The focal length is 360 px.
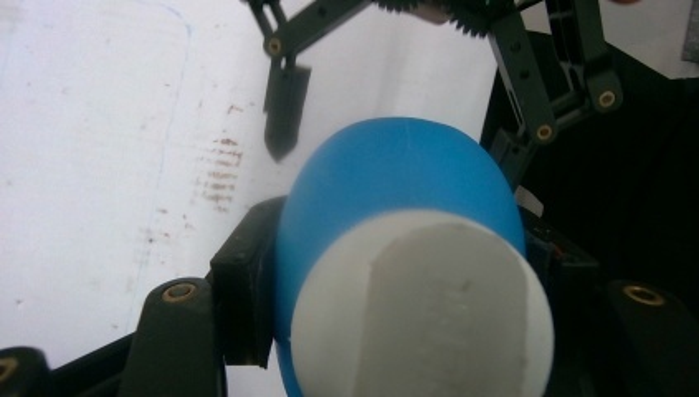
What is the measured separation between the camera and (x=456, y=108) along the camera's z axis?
35.0 centimetres

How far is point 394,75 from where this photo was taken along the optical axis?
35.1cm

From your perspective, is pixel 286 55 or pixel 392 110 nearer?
pixel 286 55

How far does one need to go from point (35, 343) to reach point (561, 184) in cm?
60.9

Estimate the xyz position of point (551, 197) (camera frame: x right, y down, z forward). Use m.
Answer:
(0.258, -0.001, 0.457)

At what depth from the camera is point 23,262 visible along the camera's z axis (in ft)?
1.182

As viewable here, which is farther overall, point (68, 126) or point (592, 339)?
point (68, 126)

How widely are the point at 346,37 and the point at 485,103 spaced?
0.493 feet

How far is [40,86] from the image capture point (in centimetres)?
36.0

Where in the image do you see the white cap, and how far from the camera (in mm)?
(420, 305), 56 mm

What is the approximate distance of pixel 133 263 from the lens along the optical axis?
14.05 inches

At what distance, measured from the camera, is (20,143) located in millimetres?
361

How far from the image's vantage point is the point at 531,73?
0.443ft

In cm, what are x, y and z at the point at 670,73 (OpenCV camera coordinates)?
(91.2, -35.5, 101.1)

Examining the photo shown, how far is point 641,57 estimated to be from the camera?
39.67 inches

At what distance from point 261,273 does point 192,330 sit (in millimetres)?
20

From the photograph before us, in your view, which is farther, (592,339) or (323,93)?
(323,93)

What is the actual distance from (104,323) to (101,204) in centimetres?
12.0
